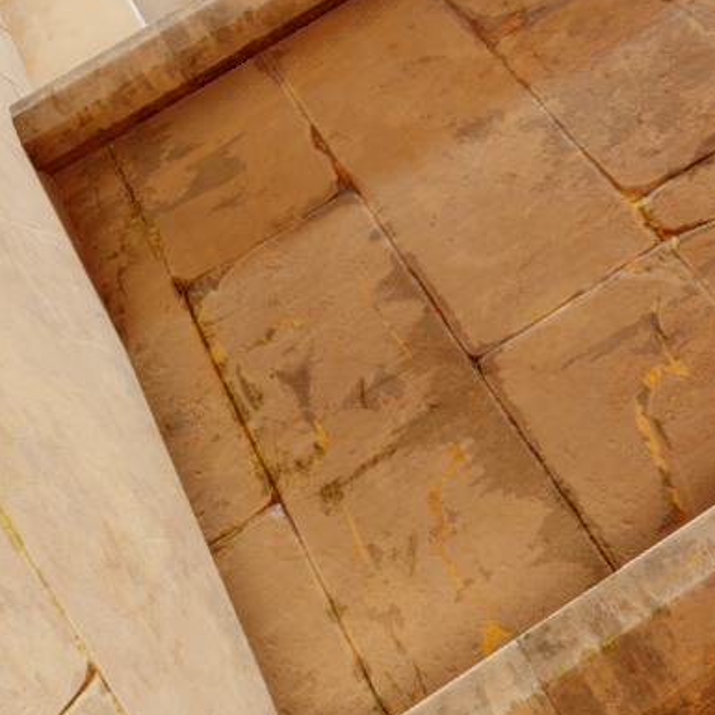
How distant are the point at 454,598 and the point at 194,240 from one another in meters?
1.42

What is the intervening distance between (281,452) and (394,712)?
0.74 m

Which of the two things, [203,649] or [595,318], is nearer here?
[203,649]

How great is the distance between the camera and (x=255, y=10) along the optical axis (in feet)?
7.07

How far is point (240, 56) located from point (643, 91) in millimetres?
1468

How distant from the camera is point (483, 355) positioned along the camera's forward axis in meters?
1.76

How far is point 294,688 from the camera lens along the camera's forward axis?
65.5 inches

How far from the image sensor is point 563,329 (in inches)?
67.6

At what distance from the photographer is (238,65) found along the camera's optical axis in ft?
7.45

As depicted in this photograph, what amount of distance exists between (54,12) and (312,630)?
2952mm

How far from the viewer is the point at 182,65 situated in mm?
2177

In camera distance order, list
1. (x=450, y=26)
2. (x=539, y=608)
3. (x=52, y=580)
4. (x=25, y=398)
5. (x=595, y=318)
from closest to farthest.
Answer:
(x=52, y=580)
(x=25, y=398)
(x=539, y=608)
(x=595, y=318)
(x=450, y=26)

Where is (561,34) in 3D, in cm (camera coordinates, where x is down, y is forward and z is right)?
(-116, 197, 73)

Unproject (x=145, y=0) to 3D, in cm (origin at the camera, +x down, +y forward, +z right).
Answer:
(-170, 279, -99)

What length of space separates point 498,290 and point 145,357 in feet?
3.83

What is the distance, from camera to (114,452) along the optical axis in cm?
164

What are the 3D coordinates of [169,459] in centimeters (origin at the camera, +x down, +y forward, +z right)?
(30, 190, -56)

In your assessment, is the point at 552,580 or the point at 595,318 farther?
the point at 595,318

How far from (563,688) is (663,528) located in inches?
18.5

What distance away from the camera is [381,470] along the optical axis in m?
1.75

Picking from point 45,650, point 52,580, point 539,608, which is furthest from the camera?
point 539,608

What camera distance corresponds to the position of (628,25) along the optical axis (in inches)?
75.6

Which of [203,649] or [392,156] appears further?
[392,156]
